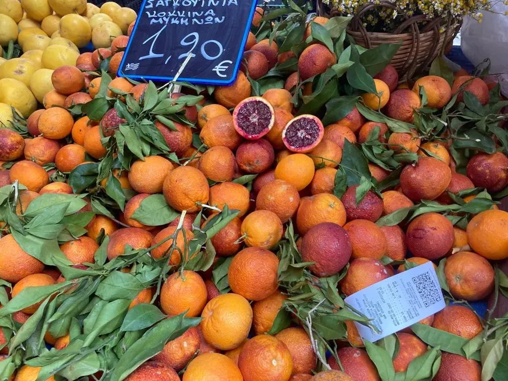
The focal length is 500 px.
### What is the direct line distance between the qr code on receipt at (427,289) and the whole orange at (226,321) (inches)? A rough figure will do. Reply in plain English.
It comes to 10 inches.

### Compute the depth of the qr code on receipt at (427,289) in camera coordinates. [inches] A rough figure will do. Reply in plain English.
Maybe 25 inches.

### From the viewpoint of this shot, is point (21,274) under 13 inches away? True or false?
False.

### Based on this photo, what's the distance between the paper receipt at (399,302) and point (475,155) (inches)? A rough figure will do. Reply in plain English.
Somewhere around 14 inches.

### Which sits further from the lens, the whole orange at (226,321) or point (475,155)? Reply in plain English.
Probably point (475,155).

